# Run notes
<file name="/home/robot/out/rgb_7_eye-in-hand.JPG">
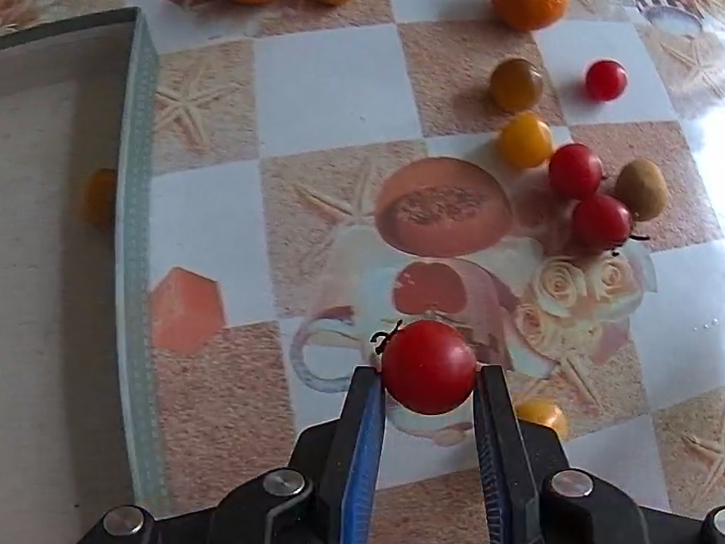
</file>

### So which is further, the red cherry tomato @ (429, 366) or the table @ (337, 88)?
The table

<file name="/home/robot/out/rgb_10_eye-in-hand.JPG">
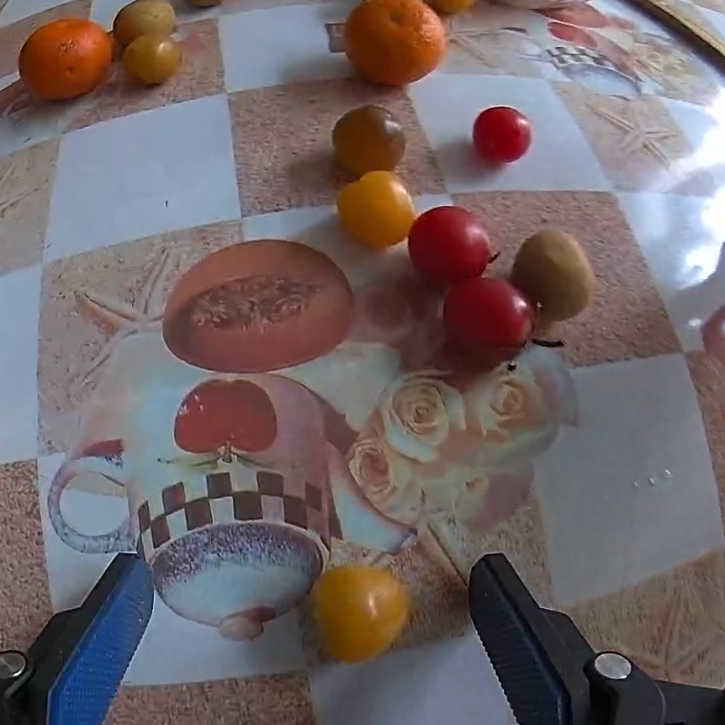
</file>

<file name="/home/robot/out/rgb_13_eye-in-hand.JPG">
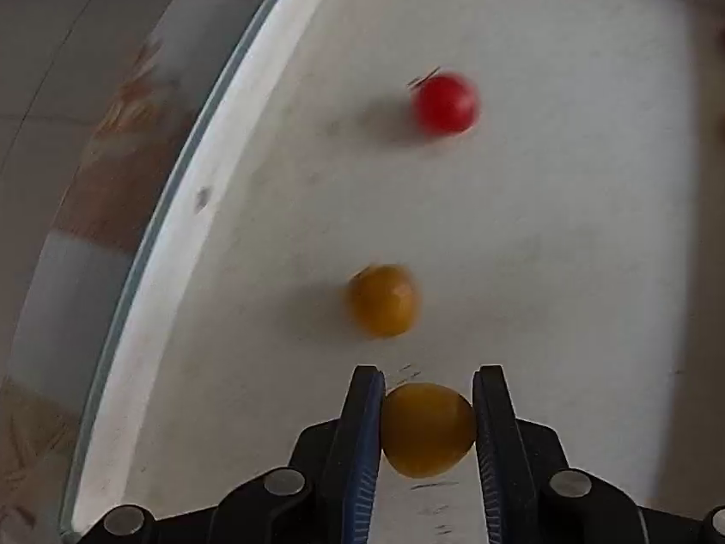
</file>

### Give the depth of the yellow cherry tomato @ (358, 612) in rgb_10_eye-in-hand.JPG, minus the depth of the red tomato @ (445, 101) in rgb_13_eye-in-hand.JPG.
-6.6cm

